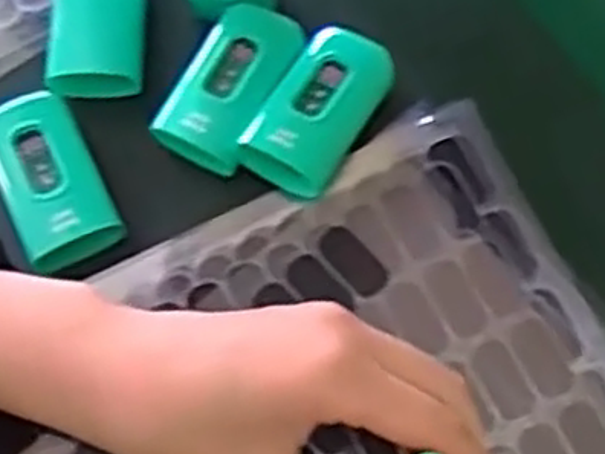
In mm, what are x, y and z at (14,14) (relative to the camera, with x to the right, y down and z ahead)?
(-122, -90, 440)

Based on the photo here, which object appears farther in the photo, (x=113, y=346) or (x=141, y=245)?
(x=141, y=245)

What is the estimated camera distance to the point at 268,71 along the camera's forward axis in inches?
15.72

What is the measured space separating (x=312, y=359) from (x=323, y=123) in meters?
0.123

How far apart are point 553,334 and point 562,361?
0.011m

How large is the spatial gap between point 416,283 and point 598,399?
7.9 cm

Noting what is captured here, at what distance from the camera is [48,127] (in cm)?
39.5

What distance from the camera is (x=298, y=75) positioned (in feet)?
1.301

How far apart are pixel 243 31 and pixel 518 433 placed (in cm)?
19.0

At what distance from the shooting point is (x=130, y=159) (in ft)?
1.346

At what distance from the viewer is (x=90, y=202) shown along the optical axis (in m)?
0.388

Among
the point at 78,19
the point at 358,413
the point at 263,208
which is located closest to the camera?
the point at 358,413

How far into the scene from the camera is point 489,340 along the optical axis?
1.210 ft

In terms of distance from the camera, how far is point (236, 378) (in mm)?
295

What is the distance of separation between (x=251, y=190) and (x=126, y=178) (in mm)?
51

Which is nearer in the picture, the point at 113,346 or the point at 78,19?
the point at 113,346

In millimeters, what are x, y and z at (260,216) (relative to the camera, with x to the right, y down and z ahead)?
(-16, -4, 392)

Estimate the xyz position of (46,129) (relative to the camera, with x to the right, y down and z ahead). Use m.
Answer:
(-0.098, -0.037, 0.395)

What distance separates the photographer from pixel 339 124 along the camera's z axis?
39.0 cm

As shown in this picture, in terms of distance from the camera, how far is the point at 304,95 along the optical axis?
39.1 cm

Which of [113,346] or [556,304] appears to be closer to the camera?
[113,346]

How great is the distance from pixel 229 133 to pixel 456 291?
0.346ft

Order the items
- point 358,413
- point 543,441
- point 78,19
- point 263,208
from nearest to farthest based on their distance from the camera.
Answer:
point 358,413 → point 543,441 → point 263,208 → point 78,19
